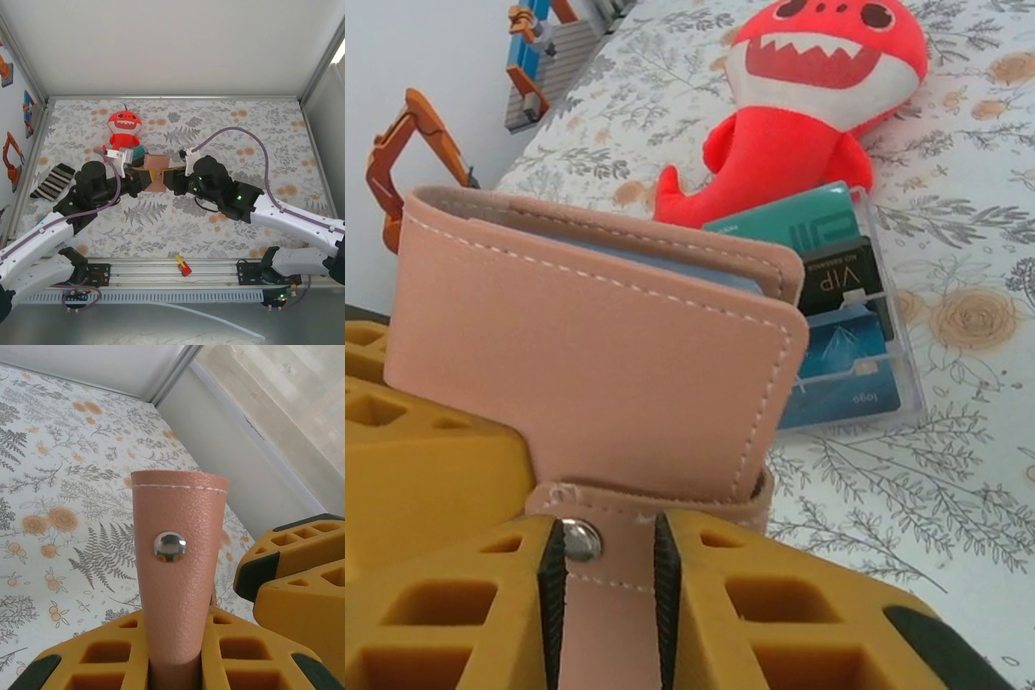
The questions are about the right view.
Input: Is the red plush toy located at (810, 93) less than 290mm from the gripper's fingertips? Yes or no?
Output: No
